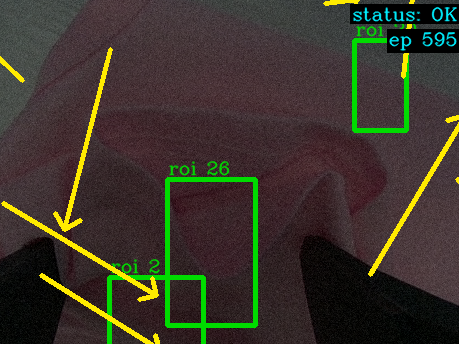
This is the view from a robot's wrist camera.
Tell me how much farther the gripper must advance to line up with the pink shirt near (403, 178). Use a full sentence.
Along where the gripper points, the separation between its tips and the pink shirt near (403, 178) is 1.2 inches.
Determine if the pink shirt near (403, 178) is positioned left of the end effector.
no
